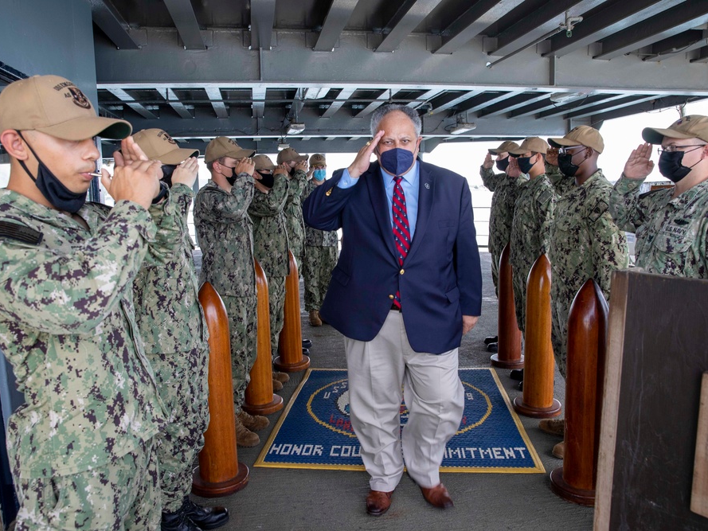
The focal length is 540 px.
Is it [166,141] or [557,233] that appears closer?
[166,141]

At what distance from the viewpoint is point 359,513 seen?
2.83 m

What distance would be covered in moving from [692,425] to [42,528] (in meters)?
1.63

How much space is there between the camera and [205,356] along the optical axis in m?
2.67

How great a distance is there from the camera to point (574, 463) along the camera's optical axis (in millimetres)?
2908

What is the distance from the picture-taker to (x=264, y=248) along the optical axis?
4.93 m

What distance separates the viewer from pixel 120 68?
5.07 meters

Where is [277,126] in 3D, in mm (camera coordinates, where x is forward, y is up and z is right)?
(9934, 2538, -1400)

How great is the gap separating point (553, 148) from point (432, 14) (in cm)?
168

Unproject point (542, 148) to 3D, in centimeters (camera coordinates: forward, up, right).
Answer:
(507, 109, 175)

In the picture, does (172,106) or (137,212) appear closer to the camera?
(137,212)

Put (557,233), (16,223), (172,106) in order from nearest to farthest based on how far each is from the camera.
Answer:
(16,223) → (557,233) → (172,106)

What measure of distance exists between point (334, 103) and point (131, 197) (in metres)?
7.52

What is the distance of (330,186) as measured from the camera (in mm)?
2743

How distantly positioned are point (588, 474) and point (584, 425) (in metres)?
0.27

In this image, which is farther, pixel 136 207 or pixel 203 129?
pixel 203 129

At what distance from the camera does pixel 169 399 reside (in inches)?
96.9

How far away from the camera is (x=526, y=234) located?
4.82 metres

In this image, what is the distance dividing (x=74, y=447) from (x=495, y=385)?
3730 millimetres

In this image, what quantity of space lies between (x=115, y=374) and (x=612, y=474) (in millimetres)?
1318

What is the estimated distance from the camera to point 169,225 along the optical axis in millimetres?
2026

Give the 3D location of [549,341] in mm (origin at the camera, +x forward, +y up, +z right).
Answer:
(3975, -558, 1429)

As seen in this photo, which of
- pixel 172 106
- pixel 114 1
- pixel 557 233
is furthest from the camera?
pixel 172 106
